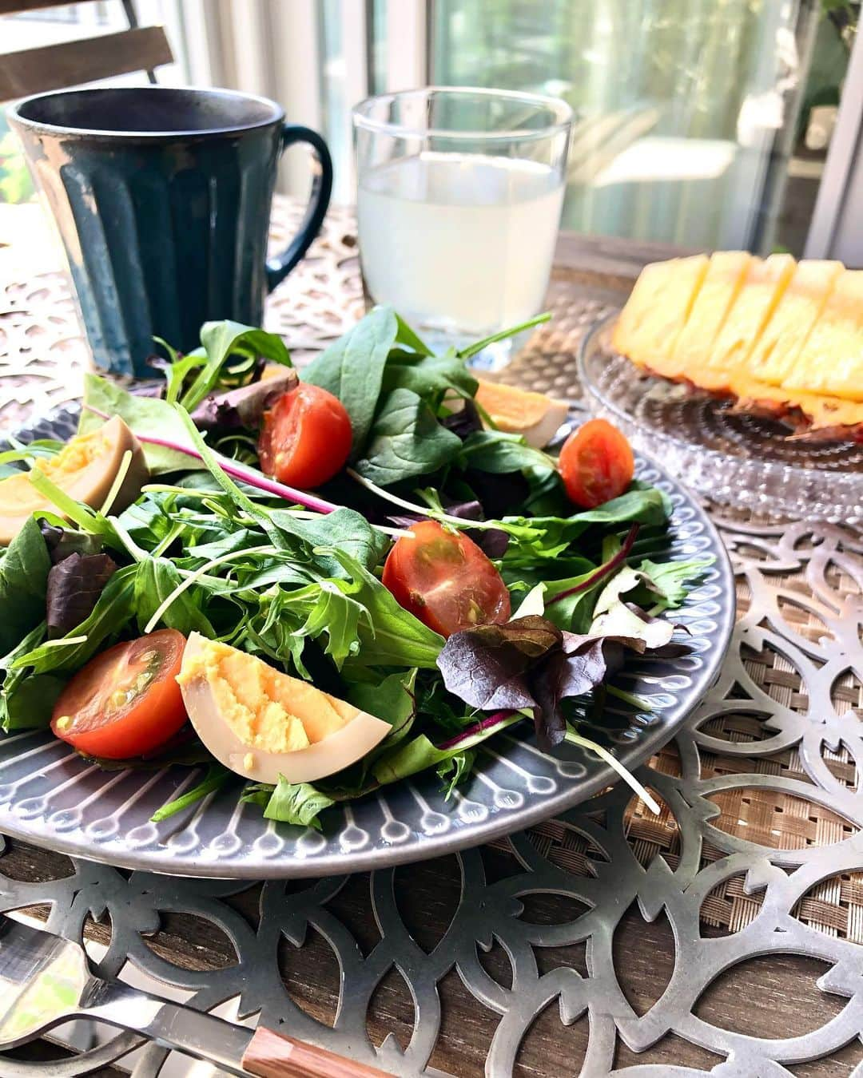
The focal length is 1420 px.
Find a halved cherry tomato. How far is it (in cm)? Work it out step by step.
Position in the image: (124, 699)
Edge pixels: (70, 744), (184, 646)
Size in the image = sqrt((184 - 70)^2 + (744 - 646)^2) = 150 px
Real size ≈ 3.4 cm
Distance = focal length * real size / size in the image = 1420 * 3.4 / 150 = 32.2 cm
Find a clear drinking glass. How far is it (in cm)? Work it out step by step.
Position in the image: (461, 207)
Edge pixels: (459, 345), (461, 89)
Size in the image = sqrt((461 - 459)^2 + (345 - 89)^2) = 256 px
Real size ≈ 8.7 cm
Distance = focal length * real size / size in the image = 1420 * 8.7 / 256 = 48.3 cm
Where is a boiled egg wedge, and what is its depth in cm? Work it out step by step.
Position in the image: (270, 717)
Edge pixels: (177, 676), (360, 758)
Size in the image = sqrt((360 - 177)^2 + (758 - 676)^2) = 201 px
Real size ≈ 4.4 cm
Distance = focal length * real size / size in the image = 1420 * 4.4 / 201 = 31.1 cm
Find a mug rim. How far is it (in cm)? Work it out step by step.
Position in the image: (147, 134)
Edge pixels: (6, 112), (283, 112)
Size in the image = 283 - 6 = 277 px
Real size ≈ 8.3 cm
Distance = focal length * real size / size in the image = 1420 * 8.3 / 277 = 42.5 cm
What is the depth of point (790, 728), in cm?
35.8
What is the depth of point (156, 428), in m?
0.391
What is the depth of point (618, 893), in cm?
32.0
